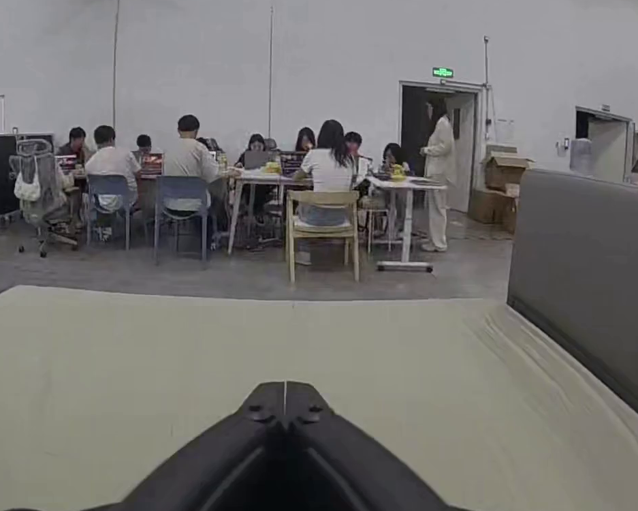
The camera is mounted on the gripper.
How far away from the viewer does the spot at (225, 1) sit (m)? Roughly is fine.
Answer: About 5.1 metres
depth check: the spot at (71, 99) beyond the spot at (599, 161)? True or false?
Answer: False
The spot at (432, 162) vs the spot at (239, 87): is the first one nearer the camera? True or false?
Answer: True
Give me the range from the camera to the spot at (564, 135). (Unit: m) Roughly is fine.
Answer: About 6.3 metres
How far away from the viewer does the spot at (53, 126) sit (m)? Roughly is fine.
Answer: About 5.4 metres
